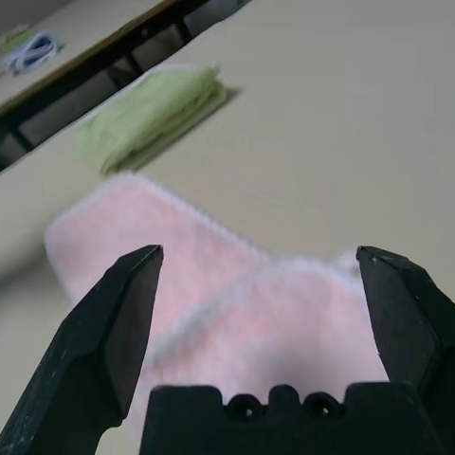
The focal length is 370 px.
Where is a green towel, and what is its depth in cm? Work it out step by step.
Pixel: (173, 97)
Opposite edges: (90, 161), (212, 68)
Apparent span = sqrt((212 - 90)**2 + (161 - 68)**2) = 153 px
Physical span ~ 17.4 cm
Depth = focal length * physical span / apparent span = 370 * 17.4 / 153 = 42.1 cm
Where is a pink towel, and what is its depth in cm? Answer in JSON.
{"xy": [130, 213], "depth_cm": 34.2}
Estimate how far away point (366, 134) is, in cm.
29.6
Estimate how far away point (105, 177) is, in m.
0.418
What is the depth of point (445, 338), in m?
0.077
